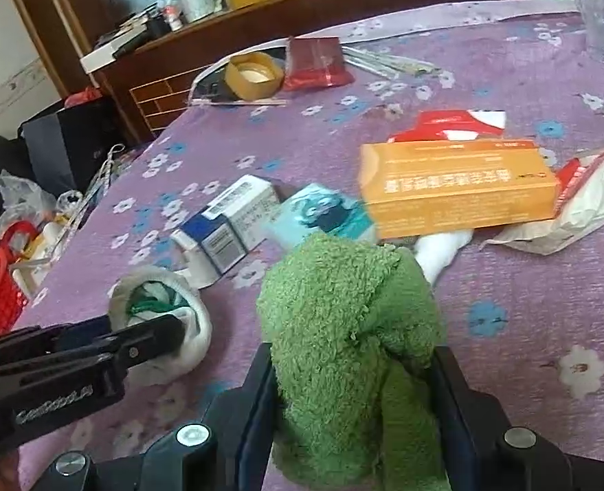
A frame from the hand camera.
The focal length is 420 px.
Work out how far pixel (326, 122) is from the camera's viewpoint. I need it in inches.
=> About 16.6 in.
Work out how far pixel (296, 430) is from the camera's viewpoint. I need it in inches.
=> About 4.0 in.
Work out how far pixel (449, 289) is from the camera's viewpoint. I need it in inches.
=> About 8.6 in.
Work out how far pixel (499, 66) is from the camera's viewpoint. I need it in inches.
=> About 15.8 in.
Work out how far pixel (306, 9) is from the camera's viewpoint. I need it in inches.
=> About 31.4 in.
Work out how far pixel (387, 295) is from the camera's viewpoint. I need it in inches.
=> About 4.5 in.
